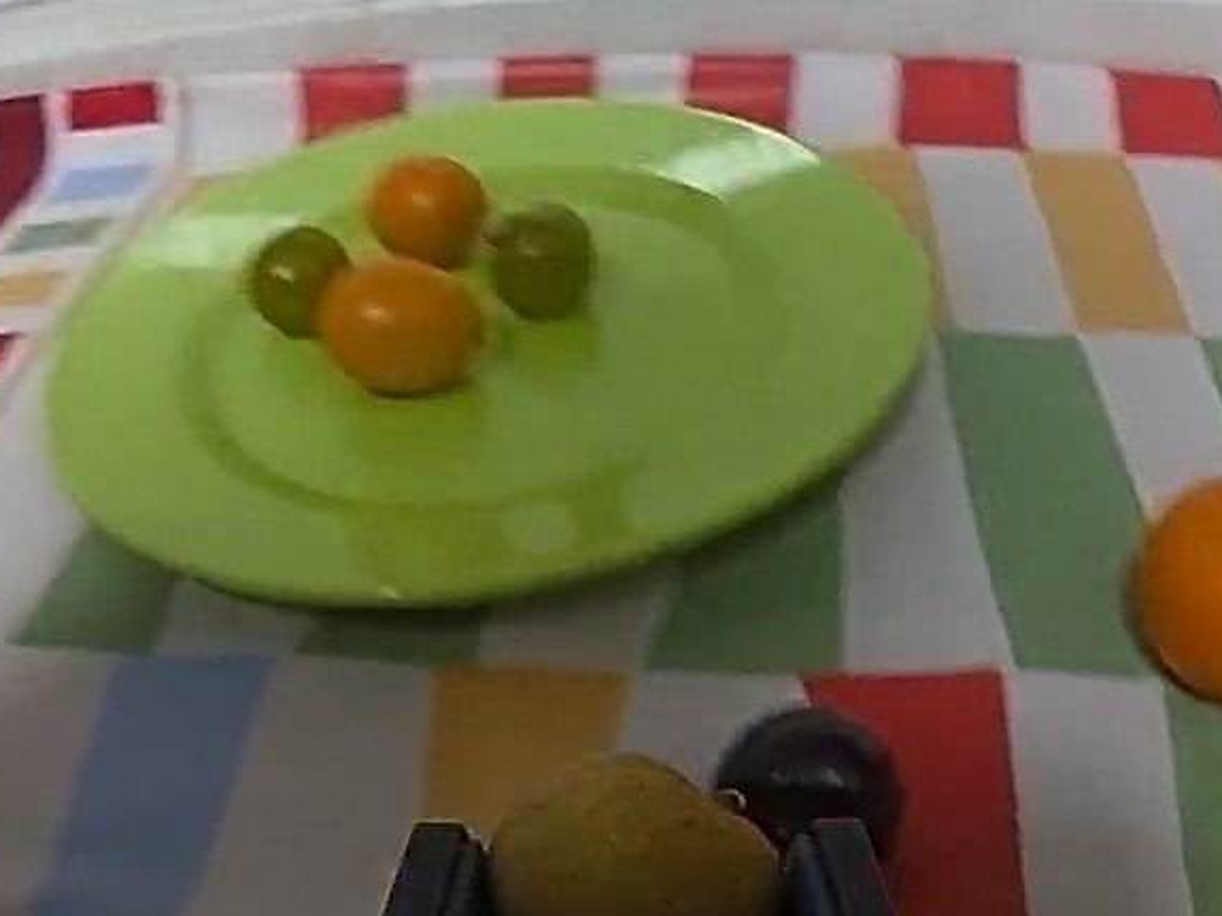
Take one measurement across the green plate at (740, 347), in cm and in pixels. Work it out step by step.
Real span ≈ 21.3 cm
Edges: (52, 443), (923, 256)
Apparent span = √((923 − 52)² + (443 − 256)²) = 891 px
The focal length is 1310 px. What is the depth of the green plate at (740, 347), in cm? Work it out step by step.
Depth = focal length × real span ÷ apparent span = 1310 × 21.3 ÷ 891 = 31.3 cm
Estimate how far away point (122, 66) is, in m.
0.440
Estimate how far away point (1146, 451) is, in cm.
28.1
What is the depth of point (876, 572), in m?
0.258
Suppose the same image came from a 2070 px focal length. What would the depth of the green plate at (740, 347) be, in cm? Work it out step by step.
Depth = focal length × real span ÷ apparent span = 2070 × 21.3 ÷ 891 = 49.5 cm
